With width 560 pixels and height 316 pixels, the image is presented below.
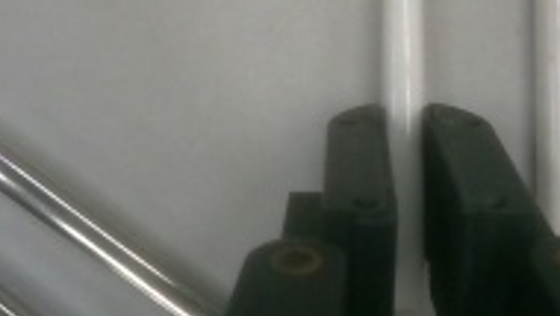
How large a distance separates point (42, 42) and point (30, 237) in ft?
0.112

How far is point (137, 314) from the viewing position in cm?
11.5

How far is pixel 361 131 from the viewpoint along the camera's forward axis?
0.088 meters

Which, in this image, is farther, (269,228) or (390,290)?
(269,228)

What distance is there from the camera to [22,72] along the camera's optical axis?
0.383ft

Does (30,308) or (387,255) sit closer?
(387,255)

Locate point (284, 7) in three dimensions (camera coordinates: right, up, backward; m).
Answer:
(0.001, 0.027, -0.113)

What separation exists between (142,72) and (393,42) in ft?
0.146

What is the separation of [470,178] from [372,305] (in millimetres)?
19

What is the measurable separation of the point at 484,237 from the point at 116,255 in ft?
0.222

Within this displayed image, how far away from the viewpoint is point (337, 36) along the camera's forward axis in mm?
112

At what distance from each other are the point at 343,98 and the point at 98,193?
1.80 inches

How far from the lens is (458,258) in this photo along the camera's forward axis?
74mm

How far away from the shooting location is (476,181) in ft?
0.249

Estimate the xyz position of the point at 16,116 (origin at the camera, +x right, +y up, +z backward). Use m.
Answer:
(-0.046, 0.007, -0.117)

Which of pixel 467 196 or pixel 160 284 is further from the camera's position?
pixel 160 284

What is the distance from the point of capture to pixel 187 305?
114mm

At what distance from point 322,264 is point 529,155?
0.057 meters

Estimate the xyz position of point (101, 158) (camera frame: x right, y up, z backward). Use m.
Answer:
(-0.031, 0.000, -0.116)

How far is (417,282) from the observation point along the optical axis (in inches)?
3.68

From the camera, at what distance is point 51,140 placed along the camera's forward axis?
0.116 metres
